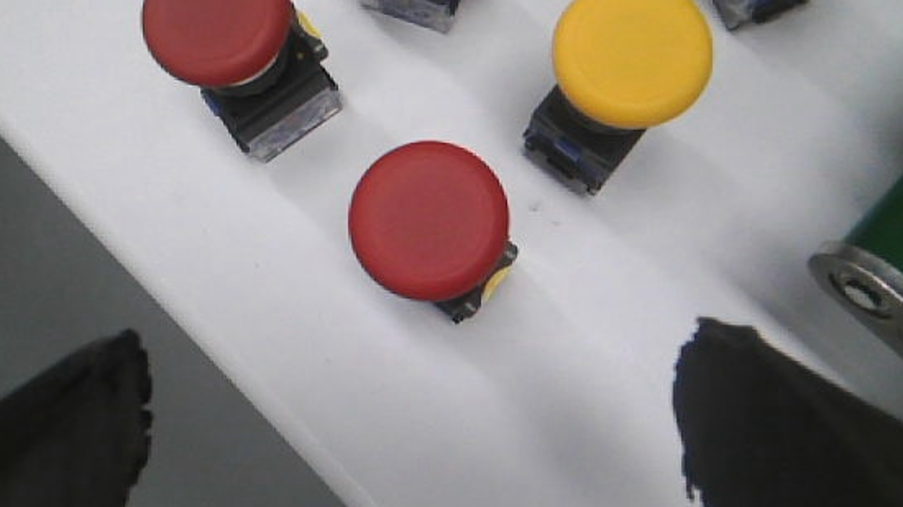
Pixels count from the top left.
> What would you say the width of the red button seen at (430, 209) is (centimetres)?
The breadth of the red button seen at (430, 209) is about 3.7 cm.
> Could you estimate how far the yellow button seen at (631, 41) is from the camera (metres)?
The yellow button seen at (631, 41) appears at a camera distance of 0.193 m.
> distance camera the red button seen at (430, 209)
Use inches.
The red button seen at (430, 209) sits 7.4 in from the camera.
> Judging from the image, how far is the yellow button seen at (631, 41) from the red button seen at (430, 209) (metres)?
The direct distance between the yellow button seen at (631, 41) and the red button seen at (430, 209) works out to 0.063 m.
